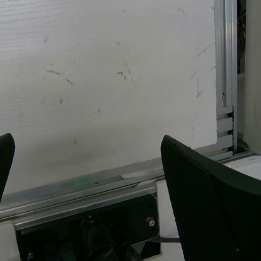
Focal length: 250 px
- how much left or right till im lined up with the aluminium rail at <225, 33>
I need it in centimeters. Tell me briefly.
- I'd say 20.1 cm right.
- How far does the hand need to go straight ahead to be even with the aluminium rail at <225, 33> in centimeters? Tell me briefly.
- Approx. 25.0 cm.
